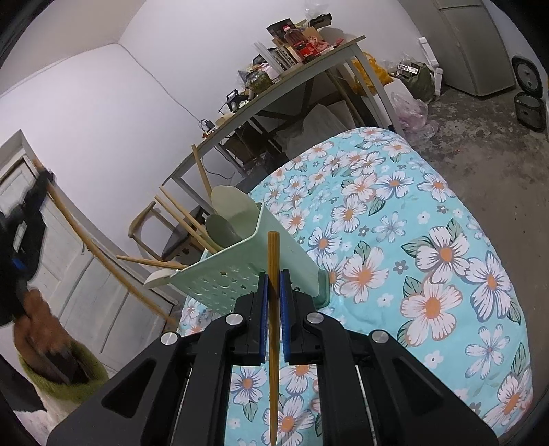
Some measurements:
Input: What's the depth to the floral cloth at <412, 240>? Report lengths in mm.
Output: 213
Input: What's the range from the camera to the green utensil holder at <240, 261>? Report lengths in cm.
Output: 21.0
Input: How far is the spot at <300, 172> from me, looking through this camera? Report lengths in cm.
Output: 51.4
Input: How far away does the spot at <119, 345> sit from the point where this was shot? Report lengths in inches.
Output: 42.7
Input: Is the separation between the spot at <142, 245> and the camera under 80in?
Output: yep
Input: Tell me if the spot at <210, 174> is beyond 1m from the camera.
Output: yep
